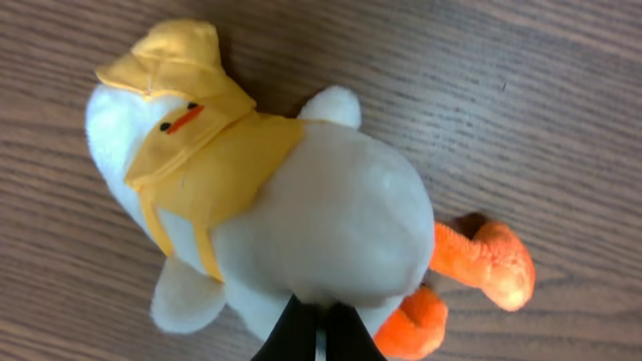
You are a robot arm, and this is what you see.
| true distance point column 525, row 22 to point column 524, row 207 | 3.0in |
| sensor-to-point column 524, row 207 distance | 5.6in |
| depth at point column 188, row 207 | 4.0in |
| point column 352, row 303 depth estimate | 3.4in |
